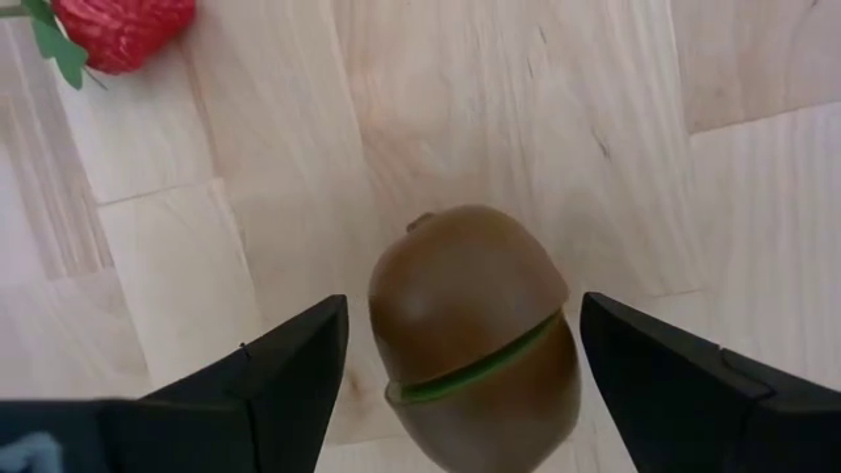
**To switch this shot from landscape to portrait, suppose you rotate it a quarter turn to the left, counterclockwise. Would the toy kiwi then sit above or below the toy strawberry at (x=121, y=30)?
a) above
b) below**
a

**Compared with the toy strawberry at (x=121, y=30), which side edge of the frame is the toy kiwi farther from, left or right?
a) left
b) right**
a

